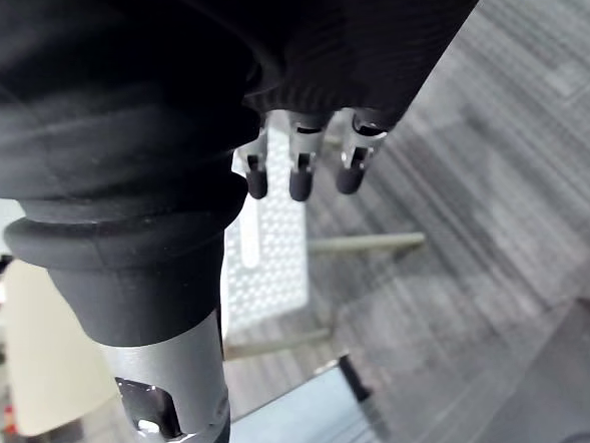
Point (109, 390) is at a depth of 0.514 metres.
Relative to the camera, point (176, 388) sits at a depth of 0.067 metres.
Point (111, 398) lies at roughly 0.506 metres from the camera.
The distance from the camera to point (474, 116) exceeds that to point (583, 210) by 0.112 metres.
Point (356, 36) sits 0.067 metres from the camera.
